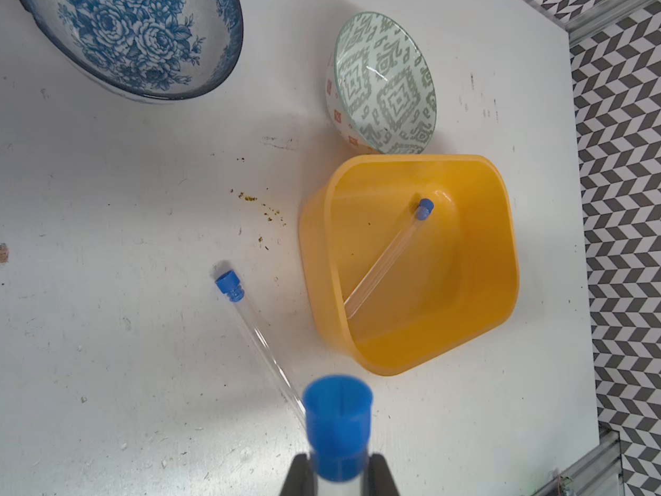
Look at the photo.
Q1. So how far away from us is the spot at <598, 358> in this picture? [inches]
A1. 27 inches

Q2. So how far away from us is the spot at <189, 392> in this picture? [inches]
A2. 10 inches

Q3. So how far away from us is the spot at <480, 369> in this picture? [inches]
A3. 18 inches

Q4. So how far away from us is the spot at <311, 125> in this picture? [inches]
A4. 13 inches

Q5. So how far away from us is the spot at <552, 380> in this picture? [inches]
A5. 23 inches

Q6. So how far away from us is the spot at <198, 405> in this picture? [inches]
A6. 10 inches

